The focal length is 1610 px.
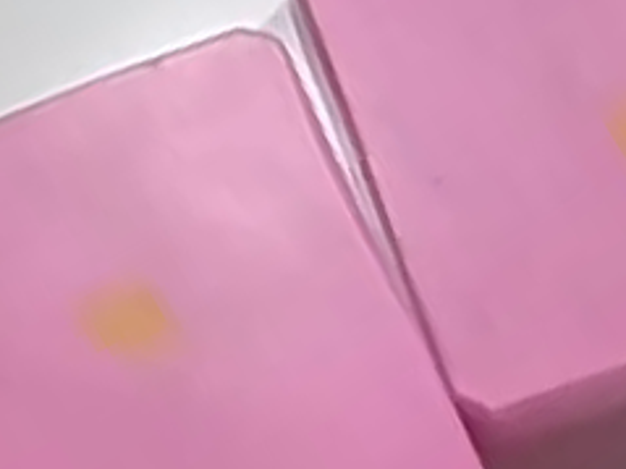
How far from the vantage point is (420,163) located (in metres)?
0.182

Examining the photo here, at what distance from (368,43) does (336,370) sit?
0.039 metres

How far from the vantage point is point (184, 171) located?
18.5cm

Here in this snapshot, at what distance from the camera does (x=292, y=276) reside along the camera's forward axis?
17.9 centimetres

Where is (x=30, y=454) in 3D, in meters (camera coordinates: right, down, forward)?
(-0.029, 0.023, 0.174)

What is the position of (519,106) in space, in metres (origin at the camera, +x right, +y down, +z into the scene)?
(0.024, -0.015, 0.184)

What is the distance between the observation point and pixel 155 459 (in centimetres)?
17.2

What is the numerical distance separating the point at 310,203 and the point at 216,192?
11 millimetres

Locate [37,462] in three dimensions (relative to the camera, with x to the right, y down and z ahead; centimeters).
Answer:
(-2.8, 2.4, 17.3)

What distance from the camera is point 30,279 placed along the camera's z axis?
18.2 cm

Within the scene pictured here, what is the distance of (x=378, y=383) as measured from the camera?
17.3cm

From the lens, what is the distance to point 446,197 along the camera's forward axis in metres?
0.180

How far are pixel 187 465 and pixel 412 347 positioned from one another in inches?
1.04

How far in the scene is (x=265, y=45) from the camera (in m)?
0.189

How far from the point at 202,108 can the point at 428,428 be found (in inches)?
1.79

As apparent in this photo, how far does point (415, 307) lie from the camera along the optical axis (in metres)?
0.175
